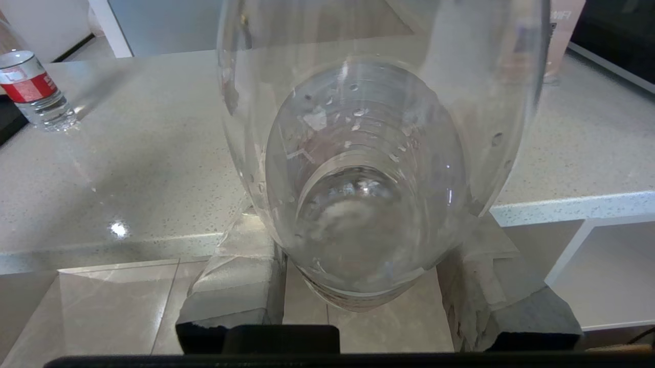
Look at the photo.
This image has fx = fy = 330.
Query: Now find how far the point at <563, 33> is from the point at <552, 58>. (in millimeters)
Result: 36
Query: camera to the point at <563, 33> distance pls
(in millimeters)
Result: 498
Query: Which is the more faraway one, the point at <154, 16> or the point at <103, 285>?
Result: point at <154, 16>
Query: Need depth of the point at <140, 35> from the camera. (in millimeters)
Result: 1739
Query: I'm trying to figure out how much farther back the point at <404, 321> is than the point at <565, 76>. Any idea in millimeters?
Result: 533
